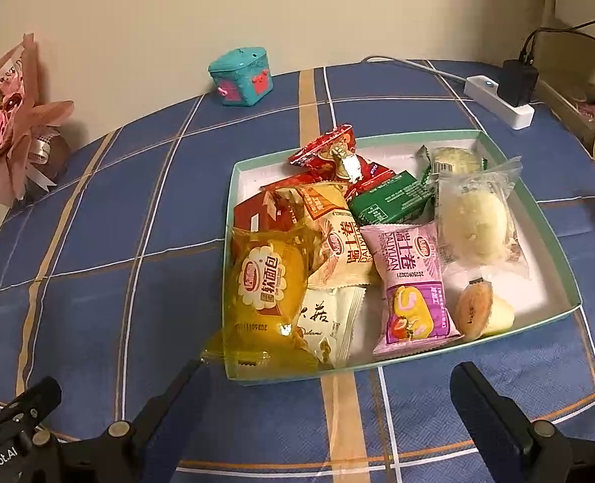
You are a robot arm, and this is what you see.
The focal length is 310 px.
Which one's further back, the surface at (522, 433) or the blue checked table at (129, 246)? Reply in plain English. Checking the surface at (522, 433) against the blue checked table at (129, 246), the farther from the camera turns out to be the blue checked table at (129, 246).
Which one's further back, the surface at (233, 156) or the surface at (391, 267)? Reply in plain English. Checking the surface at (233, 156) against the surface at (391, 267), the farther from the camera turns out to be the surface at (233, 156).
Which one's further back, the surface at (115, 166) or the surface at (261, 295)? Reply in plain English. Checking the surface at (115, 166) against the surface at (261, 295), the farther from the camera turns out to be the surface at (115, 166).
